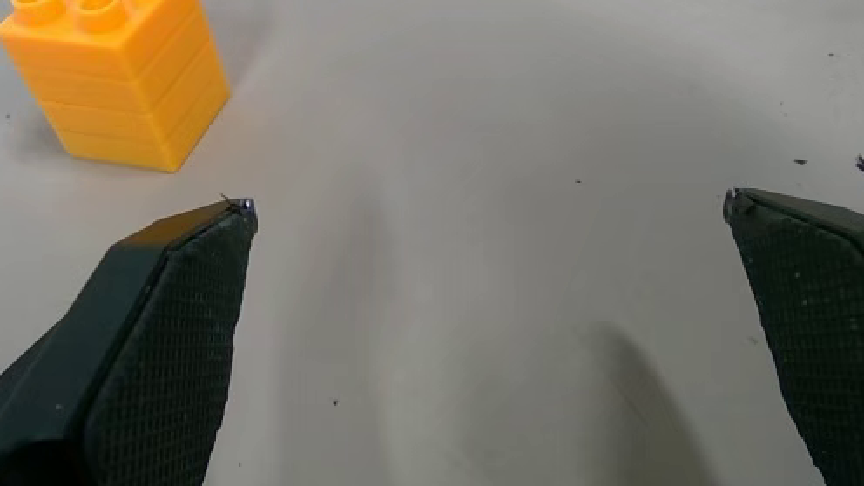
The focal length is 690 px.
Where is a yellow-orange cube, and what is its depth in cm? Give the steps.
Position in the image: (114, 61)
Endpoints: (42, 108), (203, 11)
Apparent span = sqrt((203 - 42)**2 + (108 - 11)**2) = 188 px
Physical span ~ 4.0 cm
Depth = focal length * physical span / apparent span = 690 * 4.0 / 188 = 14.7 cm
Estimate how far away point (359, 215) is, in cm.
14.6
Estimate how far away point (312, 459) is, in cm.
10.9
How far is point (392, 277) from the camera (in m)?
0.134
